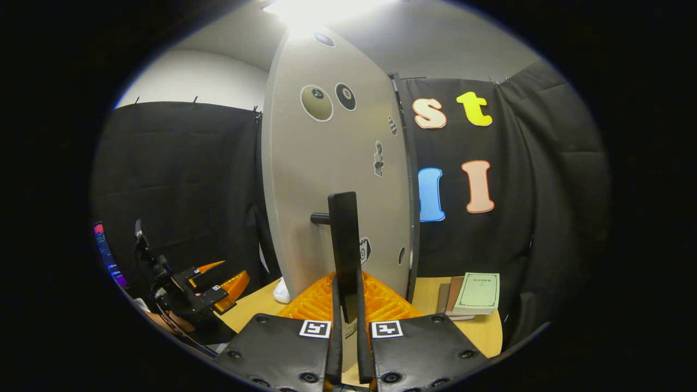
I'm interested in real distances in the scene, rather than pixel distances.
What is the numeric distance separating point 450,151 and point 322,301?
0.85 metres

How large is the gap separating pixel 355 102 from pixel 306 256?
204 mm

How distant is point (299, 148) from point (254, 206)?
1077 millimetres

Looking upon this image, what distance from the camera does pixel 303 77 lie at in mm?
116

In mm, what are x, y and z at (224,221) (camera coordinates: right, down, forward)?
(-892, 175, 986)

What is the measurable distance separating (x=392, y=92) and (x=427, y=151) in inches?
19.91

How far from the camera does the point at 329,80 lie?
0.479 ft

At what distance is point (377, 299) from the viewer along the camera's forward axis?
94 mm

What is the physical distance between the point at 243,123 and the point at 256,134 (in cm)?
22.1

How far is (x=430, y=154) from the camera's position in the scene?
0.74m

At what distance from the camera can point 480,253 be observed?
0.62 meters

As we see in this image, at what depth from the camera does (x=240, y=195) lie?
3.397ft

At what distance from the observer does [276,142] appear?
0.10 metres

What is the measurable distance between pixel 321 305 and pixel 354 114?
0.21m

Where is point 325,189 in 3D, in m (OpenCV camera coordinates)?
(-0.020, -0.010, 0.142)

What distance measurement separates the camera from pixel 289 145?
11.2 cm

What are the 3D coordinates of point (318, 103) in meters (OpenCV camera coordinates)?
(-0.028, -0.101, 0.135)

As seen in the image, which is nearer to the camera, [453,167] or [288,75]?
[288,75]

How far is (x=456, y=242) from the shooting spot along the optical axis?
686 mm

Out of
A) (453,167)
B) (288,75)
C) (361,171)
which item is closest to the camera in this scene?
(288,75)

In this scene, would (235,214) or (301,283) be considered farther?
(235,214)

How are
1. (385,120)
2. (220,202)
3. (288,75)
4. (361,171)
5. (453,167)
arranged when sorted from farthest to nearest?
1. (220,202)
2. (453,167)
3. (385,120)
4. (361,171)
5. (288,75)

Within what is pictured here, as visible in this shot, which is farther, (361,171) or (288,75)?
(361,171)
